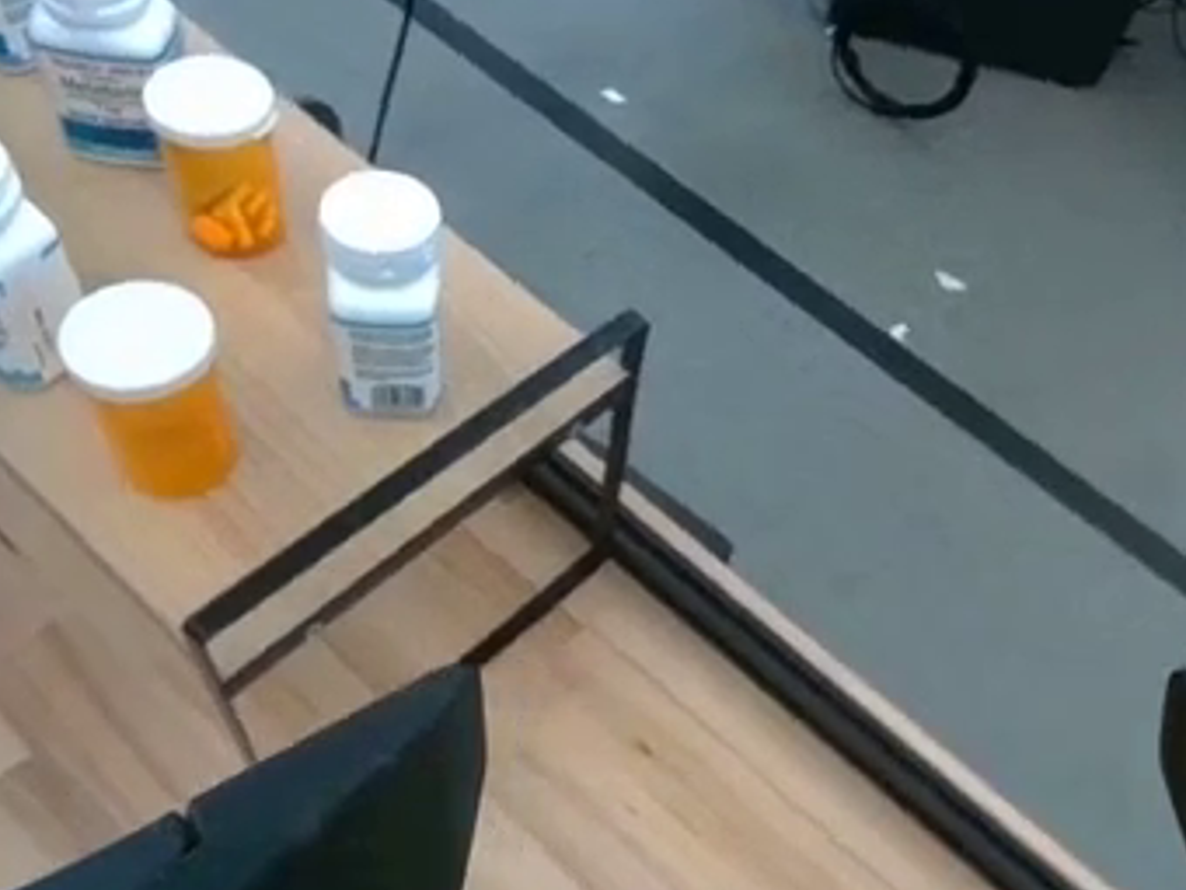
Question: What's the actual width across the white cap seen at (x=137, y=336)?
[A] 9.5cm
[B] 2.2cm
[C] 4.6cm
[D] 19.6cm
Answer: [C] 4.6cm

